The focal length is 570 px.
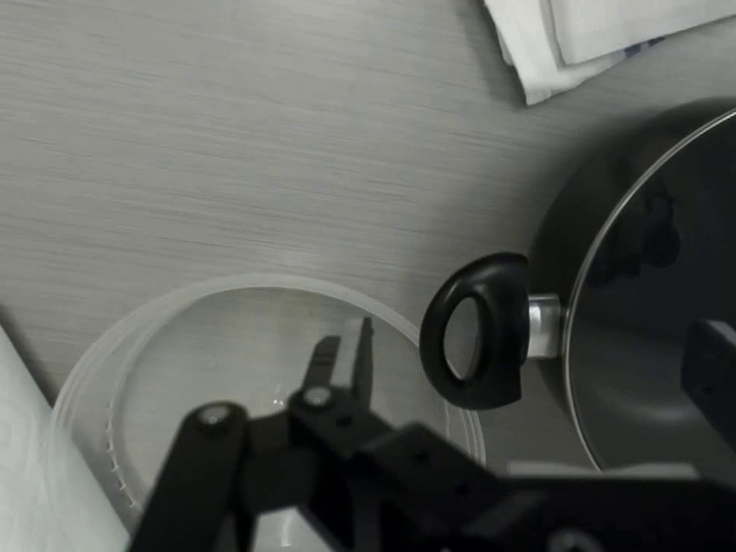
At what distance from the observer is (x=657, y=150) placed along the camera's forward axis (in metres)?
0.264

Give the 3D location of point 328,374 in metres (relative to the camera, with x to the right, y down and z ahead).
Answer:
(-0.009, 0.022, 0.128)

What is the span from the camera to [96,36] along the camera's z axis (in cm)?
34.6

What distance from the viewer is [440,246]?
37.5 centimetres

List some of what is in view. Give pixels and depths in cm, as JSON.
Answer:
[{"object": "side handle", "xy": [503, 336], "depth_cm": 26.6}]

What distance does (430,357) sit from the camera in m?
0.267

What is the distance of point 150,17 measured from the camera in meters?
0.342

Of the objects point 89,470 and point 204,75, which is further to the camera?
point 89,470

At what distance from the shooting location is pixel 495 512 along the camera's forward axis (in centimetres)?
7.8

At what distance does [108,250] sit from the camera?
379 mm

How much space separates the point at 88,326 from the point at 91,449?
8.9 centimetres

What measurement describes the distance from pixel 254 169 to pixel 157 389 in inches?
6.53

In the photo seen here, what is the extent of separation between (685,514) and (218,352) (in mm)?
350

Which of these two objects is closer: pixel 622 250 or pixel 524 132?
pixel 622 250

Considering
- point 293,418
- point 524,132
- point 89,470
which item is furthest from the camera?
point 89,470

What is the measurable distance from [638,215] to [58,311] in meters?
0.355

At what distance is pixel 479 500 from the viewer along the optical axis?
81 mm

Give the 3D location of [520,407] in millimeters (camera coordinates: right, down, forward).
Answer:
(111, 95, 406)
